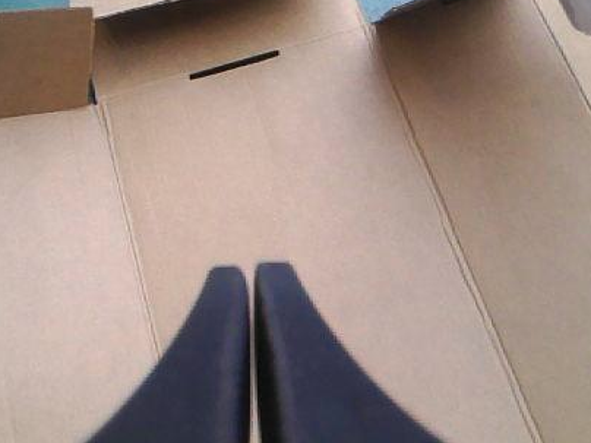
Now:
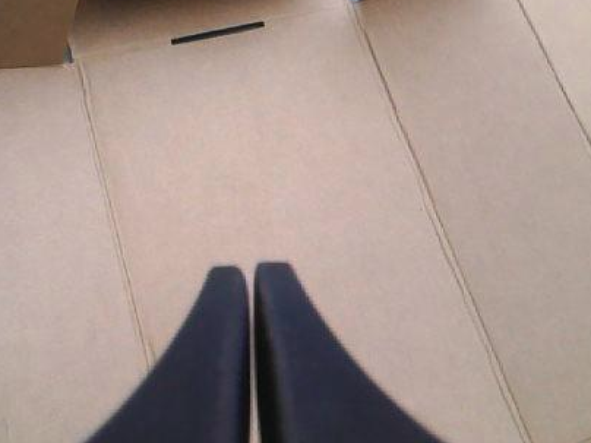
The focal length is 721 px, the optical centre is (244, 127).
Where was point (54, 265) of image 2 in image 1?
[78, 296]
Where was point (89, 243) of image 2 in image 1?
[111, 275]
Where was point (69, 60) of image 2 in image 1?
[93, 102]
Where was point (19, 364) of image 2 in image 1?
[44, 391]
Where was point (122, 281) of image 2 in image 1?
[142, 312]
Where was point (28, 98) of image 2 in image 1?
[55, 139]
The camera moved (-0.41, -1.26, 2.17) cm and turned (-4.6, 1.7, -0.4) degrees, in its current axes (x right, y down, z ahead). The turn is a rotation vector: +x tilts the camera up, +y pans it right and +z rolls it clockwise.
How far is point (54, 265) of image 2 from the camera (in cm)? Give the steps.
Match in image 1: (78, 296)
Lens distortion: small
Corrected for the turn = (78, 296) rotated by (4.6, -1.7, 0.4) degrees = (57, 236)
Disparity in y = 236 - 265 = -29 px
Pixels from centre = 236 - 127 = 109 px
Depth = (focal length * move down - pixels from centre * move ahead) / disparity = (721 * (-1.26) - 109 * 2.17) / (-29) = (-908.46 - 236.53) / (-29) = -1144.99 / (-29) = 39.5 cm
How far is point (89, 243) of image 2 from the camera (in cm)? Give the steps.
Match in image 1: (111, 275)
Lens distortion: small
Corrected for the turn = (111, 275) rotated by (4.6, -1.7, 0.4) degrees = (90, 215)
Disparity in y = 215 - 243 = -28 px
Pixels from centre = 215 - 127 = 88 px
Depth = (focal length * move down - pixels from centre * move ahead) / disparity = (721 * (-1.26) - 88 * 2.17) / (-28) = (-908.46 - 190.96) / (-28) = -1099.42 / (-28) = 39.3 cm
